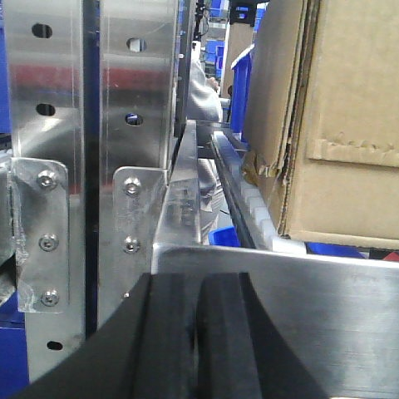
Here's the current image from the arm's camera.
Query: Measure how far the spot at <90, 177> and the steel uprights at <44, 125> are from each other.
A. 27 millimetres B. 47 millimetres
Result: B.
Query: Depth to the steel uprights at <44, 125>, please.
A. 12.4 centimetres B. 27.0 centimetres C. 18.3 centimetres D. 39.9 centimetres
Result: B.
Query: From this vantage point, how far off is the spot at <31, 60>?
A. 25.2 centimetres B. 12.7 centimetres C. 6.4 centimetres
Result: A.
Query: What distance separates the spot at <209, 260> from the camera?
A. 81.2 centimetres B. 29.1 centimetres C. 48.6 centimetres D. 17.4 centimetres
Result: D.
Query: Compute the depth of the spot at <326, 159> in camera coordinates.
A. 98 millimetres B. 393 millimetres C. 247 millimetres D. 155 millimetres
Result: C.
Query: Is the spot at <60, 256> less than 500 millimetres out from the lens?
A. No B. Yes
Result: B.
